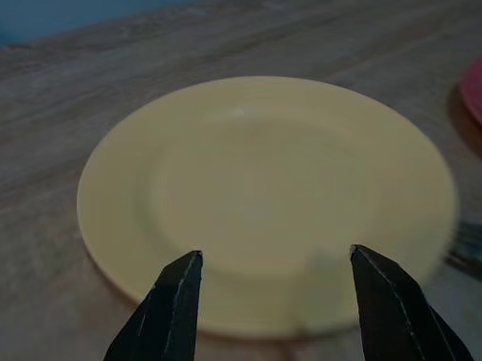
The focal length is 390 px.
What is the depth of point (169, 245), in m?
0.203
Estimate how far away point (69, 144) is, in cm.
27.4
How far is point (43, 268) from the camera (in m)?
0.205
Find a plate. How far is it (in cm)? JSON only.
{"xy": [263, 195], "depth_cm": 23.0}
